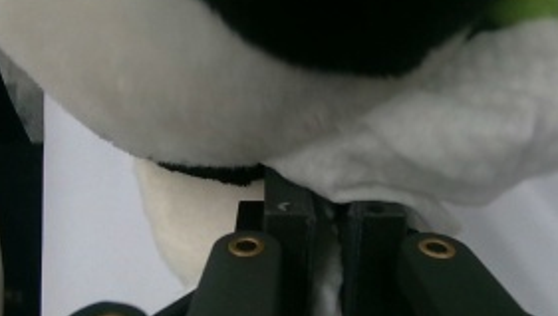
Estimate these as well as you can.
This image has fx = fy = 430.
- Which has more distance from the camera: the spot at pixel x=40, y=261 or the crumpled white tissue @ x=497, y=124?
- Looking at the crumpled white tissue @ x=497, y=124 and the spot at pixel x=40, y=261, the one further back is the spot at pixel x=40, y=261.
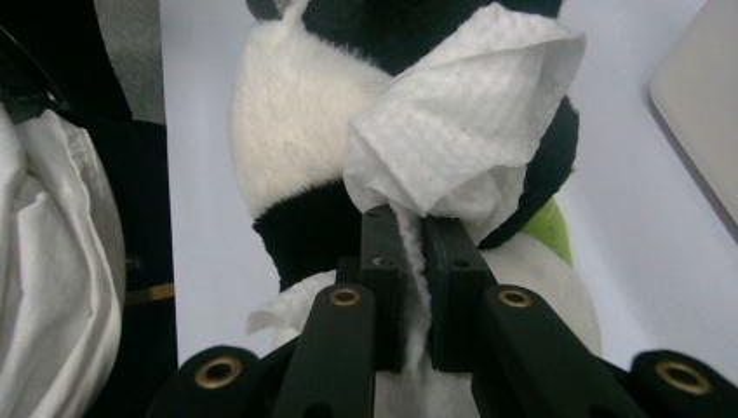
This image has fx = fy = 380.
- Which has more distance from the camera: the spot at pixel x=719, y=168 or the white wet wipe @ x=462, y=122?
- Looking at the white wet wipe @ x=462, y=122 and the spot at pixel x=719, y=168, the one further back is the spot at pixel x=719, y=168.
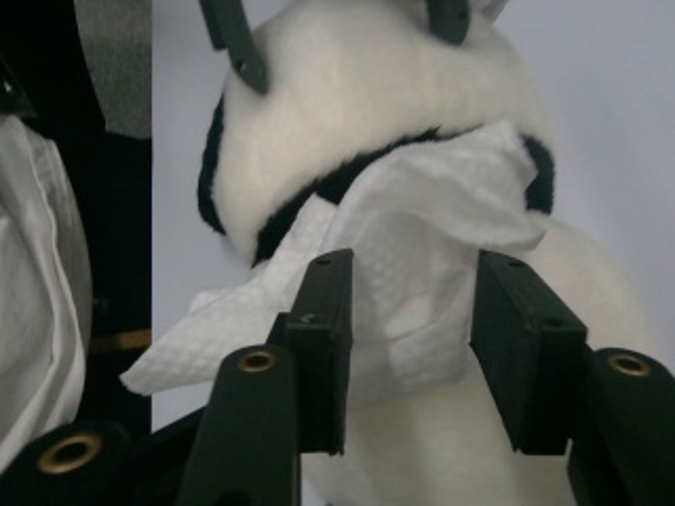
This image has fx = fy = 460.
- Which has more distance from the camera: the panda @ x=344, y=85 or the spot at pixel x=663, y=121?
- Looking at the spot at pixel x=663, y=121 and the panda @ x=344, y=85, the one further back is the spot at pixel x=663, y=121.
